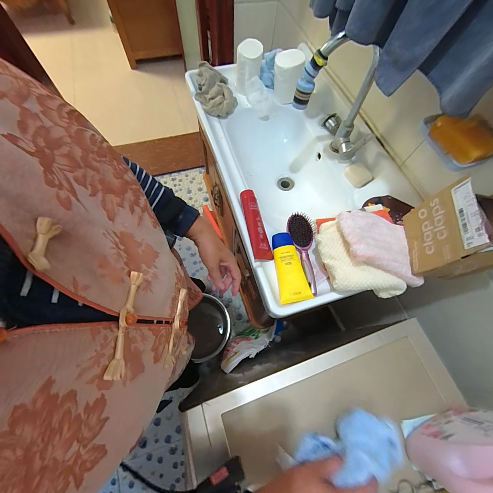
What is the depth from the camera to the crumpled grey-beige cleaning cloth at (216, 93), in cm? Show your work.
Edge pixels: (198, 66), (232, 112)
Actual span across the view ~ 20.7 cm
Apparent span = sqrt((232 - 198)**2 + (112 - 66)**2) = 57 px
Focal length ~ 230 px
Depth = focal length * actual span / apparent span = 230 * 20.7 / 57 = 83.5 cm
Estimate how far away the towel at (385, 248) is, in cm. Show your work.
Edge pixels: (337, 216), (423, 283)
Actual span across the view ~ 24.5 cm
Apparent span = sqrt((423 - 337)**2 + (283 - 216)**2) = 109 px
Depth = focal length * actual span / apparent span = 230 * 24.5 / 109 = 51.7 cm
